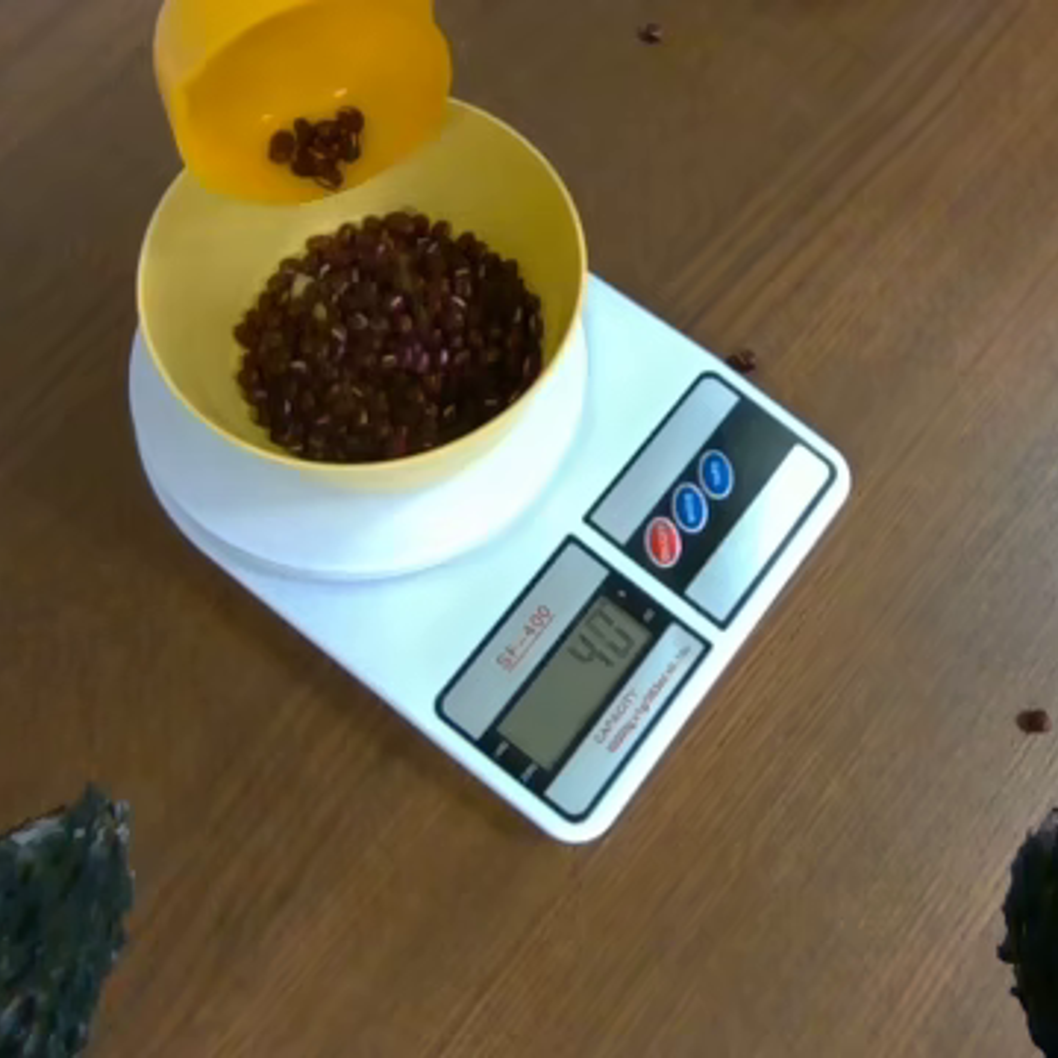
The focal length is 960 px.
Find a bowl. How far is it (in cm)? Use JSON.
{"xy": [474, 180], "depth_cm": 28.7}
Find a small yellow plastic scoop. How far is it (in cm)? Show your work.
Position in the image: (265, 60)
Edges: (166, 102), (445, 102)
Size in pixels = 445 - 166 = 279 px
True size ≈ 6.2 cm
Depth = focal length × true size / size in pixels = 960 × 6.2 / 279 = 21.3 cm
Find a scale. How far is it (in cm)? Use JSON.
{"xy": [539, 598], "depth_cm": 29.1}
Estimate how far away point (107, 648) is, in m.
0.31
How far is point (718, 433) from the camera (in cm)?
31.1
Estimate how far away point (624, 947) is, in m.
0.28
